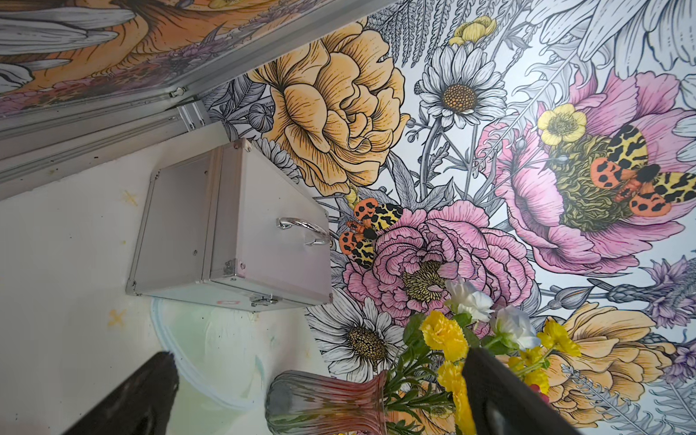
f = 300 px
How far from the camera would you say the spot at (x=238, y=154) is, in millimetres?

336 mm

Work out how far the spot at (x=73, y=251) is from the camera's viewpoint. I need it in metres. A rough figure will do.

0.29 m

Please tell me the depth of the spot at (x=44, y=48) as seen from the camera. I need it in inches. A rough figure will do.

7 in

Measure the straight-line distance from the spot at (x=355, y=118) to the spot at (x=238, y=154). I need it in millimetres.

241 mm

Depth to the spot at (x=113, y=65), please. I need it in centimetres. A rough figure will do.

28 cm

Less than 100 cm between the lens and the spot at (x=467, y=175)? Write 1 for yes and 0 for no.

1

